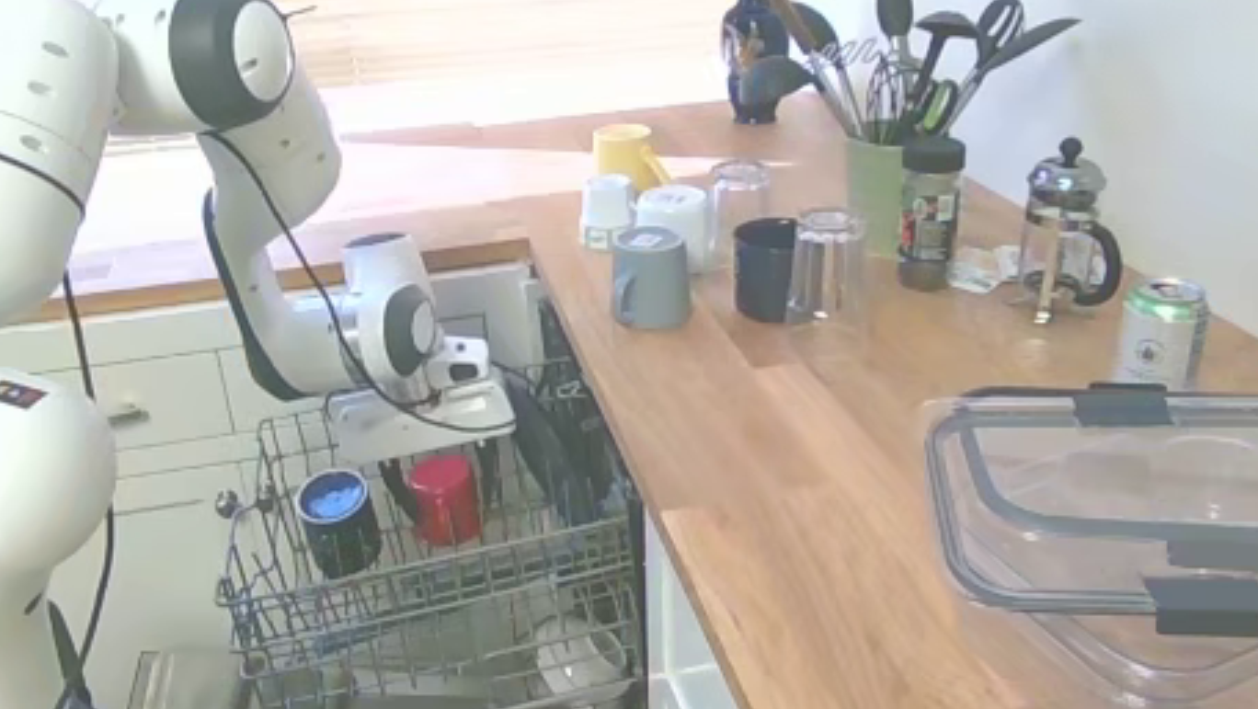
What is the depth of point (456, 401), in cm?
120.0
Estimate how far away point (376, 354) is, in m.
1.046
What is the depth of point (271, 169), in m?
0.883
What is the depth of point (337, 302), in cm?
106.8
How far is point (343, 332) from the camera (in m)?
1.046
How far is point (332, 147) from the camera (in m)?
0.909
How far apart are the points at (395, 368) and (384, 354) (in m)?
0.020
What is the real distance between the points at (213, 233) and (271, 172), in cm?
11.2
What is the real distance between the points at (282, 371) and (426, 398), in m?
0.182
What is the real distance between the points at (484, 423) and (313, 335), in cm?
24.4
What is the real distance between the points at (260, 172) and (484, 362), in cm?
37.8
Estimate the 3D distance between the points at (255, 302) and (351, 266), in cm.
12.3
